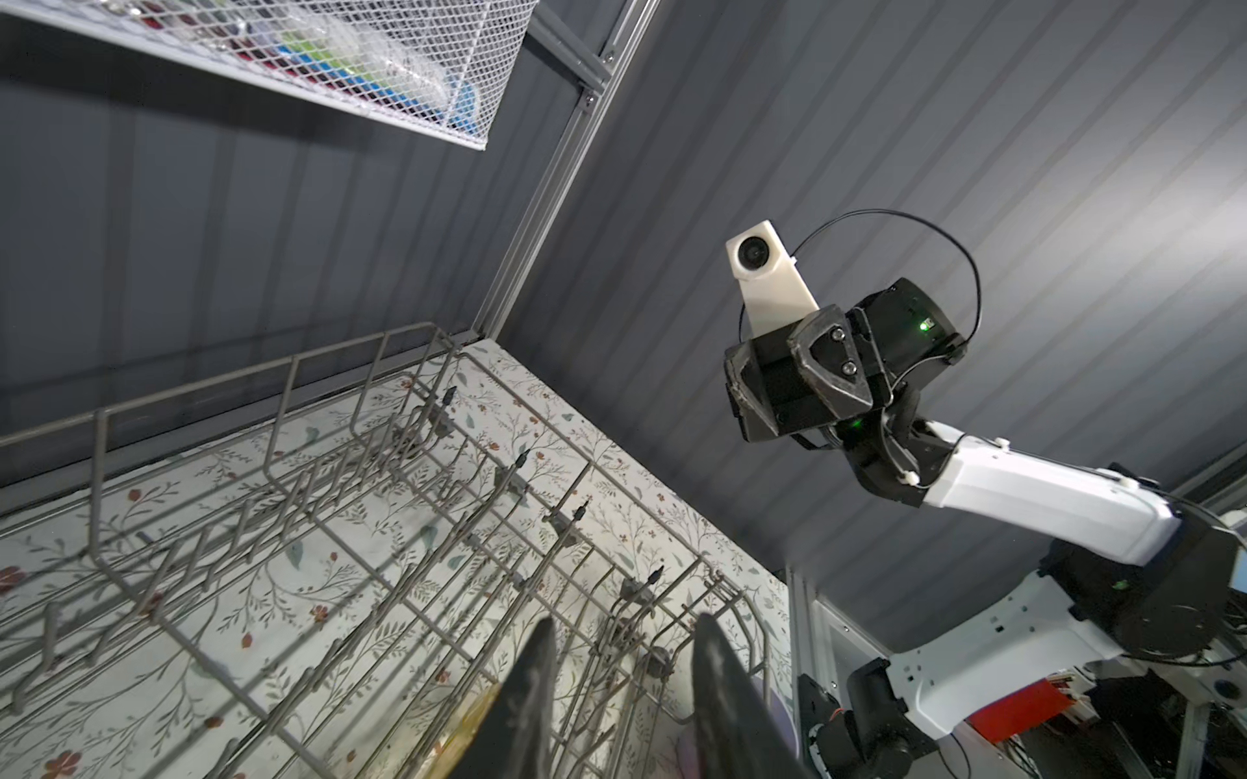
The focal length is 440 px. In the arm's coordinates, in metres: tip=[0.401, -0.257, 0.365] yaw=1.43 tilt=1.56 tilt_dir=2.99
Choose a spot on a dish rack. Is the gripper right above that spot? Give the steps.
Dish rack: pixel (387, 674)
Going straight down, the gripper lands: below the image
Gap right in the image ≈ -0.035 m
Gap up in the image ≈ 0.155 m
Image right, in the arm's axes = (cos(yaw), sin(yaw)) = (cos(1.43), sin(1.43)) = (0.140, 0.990)
Image up, in the arm's axes = (-sin(yaw), cos(yaw)) = (-0.990, 0.140)
Move = gap right * image right + gap up * image up = -0.035 * (0.140, 0.990) + 0.155 * (-0.990, 0.140) = (-0.158, -0.013) m
Target = tip + move = (0.401, -0.257) + (-0.158, -0.013) = (0.243, -0.270) m
Length of the move = sqrt((-0.158)^2 + (-0.013)^2) = 0.159 m
Lined up (within 0.02 m)? 0.159 >= 0.02, so no
